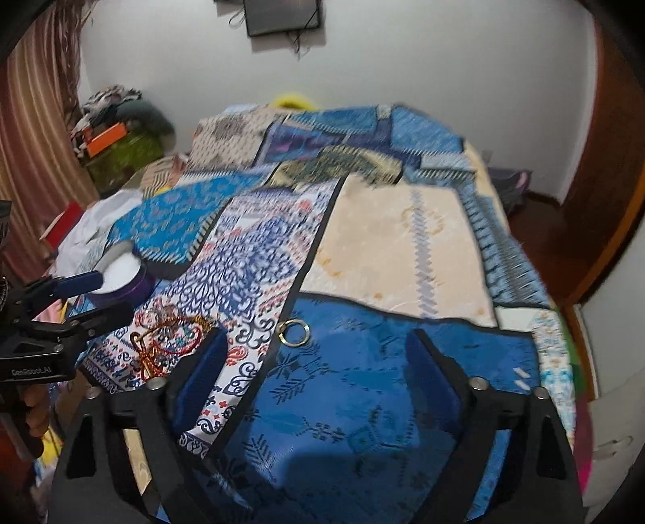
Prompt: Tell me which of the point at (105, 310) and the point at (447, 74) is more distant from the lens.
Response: the point at (447, 74)

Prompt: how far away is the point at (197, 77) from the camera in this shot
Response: approx. 109.6 centimeters

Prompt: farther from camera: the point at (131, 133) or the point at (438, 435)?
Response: the point at (131, 133)

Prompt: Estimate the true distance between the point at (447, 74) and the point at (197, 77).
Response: approx. 148.7 centimeters

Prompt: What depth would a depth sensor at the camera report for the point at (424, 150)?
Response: approx. 53.1 centimeters

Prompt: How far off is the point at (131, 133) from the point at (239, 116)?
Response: approx. 119.5 centimeters

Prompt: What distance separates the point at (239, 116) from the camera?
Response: approx. 58.7 centimeters

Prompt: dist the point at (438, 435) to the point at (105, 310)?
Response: approx. 21.5 centimeters

